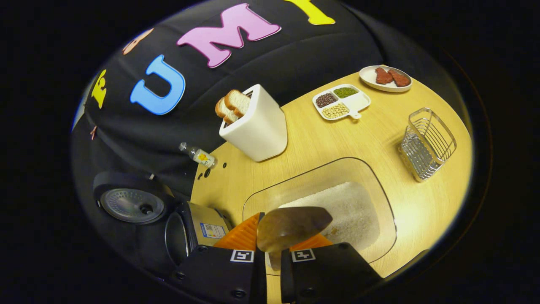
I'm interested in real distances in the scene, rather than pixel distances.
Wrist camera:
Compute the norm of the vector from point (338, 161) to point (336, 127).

113 millimeters

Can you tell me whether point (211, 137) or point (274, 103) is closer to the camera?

Point (274, 103)

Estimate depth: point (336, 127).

325 millimeters

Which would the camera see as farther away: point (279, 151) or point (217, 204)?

Point (217, 204)

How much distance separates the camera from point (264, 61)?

433 millimeters

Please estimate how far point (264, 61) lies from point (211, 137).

513 millimeters

